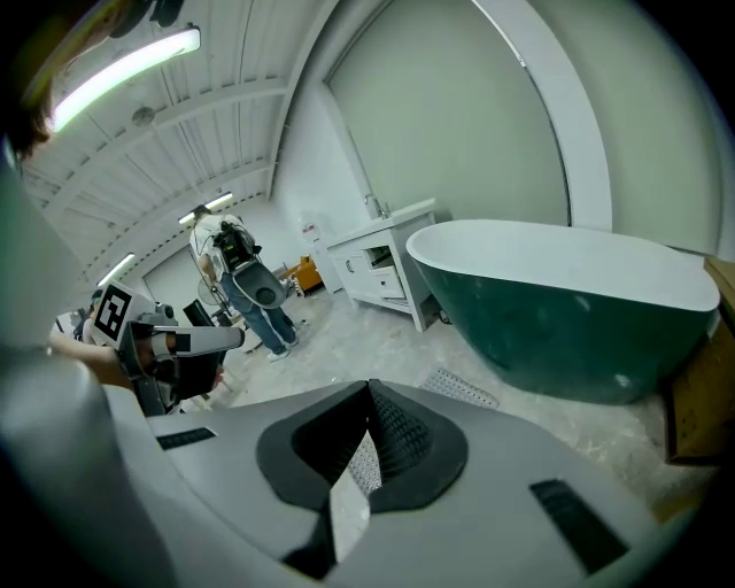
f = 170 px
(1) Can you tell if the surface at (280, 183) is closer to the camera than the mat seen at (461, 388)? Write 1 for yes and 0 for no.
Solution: 0
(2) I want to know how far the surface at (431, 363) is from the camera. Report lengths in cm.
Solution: Roughly 93.1 centimeters.
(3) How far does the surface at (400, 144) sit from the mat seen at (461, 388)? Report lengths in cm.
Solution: Roughly 173.1 centimeters.
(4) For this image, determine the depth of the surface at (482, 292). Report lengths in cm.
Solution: Roughly 43.4 centimeters.
